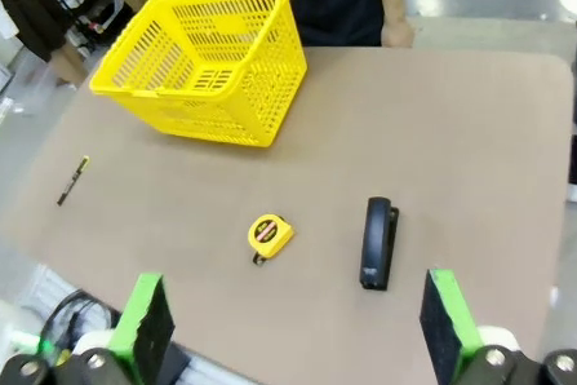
Edge to edge, the round yellow tape measure spans 2.4in.
Between the black stapler and the yellow basket, the greater distance from the camera belongs to the yellow basket.
The distance between the lens and the round yellow tape measure is 26.7in.
In the real scene, the black stapler at [382, 217] and the round yellow tape measure at [270, 233] are separated by 7.0in, point to point.
